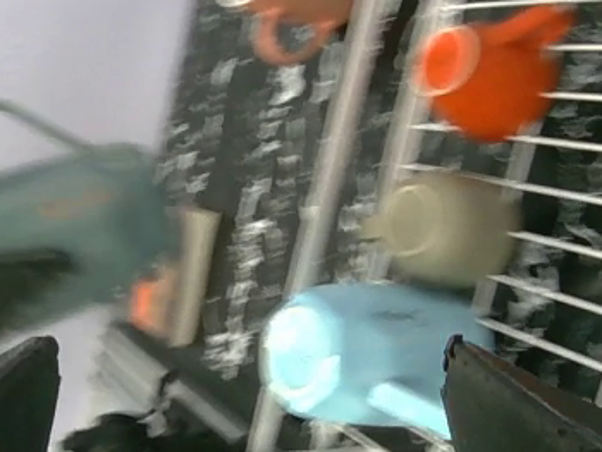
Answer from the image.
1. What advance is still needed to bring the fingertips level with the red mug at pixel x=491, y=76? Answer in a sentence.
The red mug at pixel x=491, y=76 lies ahead of the gripper tips, along the gripper axis, by 0.222 meters.
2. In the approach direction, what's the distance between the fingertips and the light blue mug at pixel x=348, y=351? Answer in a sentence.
Counting only the direction the gripper points, the light blue mug at pixel x=348, y=351 is ahead of the jaw tips by 0.100 meters.
